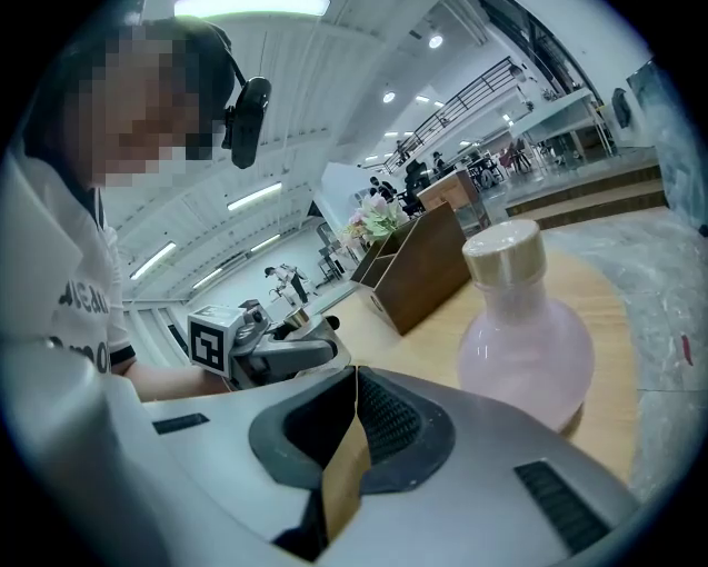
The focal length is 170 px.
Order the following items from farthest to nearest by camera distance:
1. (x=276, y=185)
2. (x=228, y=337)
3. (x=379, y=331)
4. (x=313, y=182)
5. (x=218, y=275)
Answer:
1. (x=218, y=275)
2. (x=313, y=182)
3. (x=276, y=185)
4. (x=379, y=331)
5. (x=228, y=337)

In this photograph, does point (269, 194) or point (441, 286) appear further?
point (269, 194)

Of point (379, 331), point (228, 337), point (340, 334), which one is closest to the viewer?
point (228, 337)

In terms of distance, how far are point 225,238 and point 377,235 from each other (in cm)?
523.4

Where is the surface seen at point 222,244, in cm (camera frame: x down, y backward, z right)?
(-113.7, -405.6, -380.5)

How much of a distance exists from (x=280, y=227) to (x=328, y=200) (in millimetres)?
1914

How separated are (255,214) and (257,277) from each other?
86.10 inches

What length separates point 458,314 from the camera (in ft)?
0.57

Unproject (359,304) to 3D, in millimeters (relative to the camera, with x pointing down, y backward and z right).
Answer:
(54, -431, 14)

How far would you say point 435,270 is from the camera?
0.21 meters

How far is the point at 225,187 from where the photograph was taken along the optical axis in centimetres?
237.4

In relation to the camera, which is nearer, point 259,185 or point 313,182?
point 259,185

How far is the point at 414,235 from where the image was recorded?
0.20m

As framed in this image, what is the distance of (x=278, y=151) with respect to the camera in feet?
7.30

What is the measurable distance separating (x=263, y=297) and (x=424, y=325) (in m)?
5.81

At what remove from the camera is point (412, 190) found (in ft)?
9.11

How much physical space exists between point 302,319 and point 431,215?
219mm

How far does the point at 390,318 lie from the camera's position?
201mm

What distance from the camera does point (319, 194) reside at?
412.4 centimetres

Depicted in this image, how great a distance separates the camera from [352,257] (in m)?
4.36

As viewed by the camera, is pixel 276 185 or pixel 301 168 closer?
pixel 276 185

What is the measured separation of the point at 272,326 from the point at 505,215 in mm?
2468

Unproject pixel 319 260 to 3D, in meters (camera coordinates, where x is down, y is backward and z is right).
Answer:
(-0.745, -5.348, -1.126)
